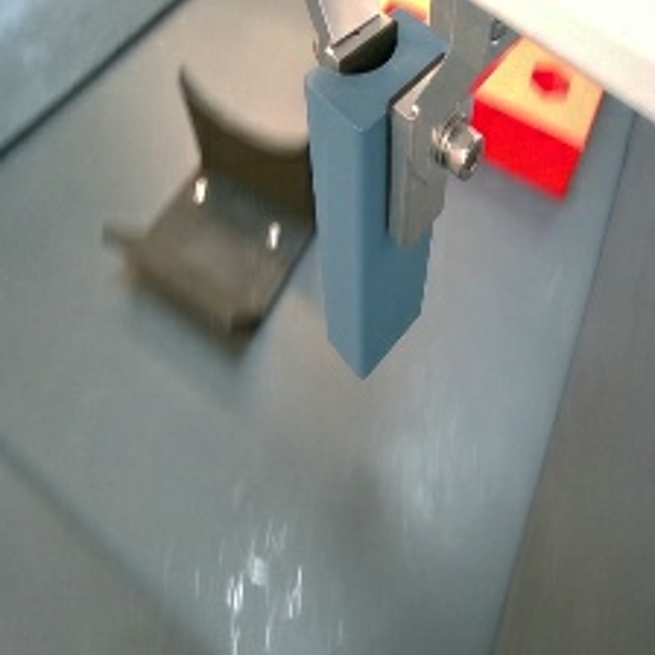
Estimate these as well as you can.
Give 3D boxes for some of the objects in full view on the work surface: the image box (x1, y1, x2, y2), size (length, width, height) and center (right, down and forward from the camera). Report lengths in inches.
- dark curved metal bracket: [105, 70, 316, 336]; [4.6, 4.3, 2.4]; [-3.4, -2.7, 13.6] in

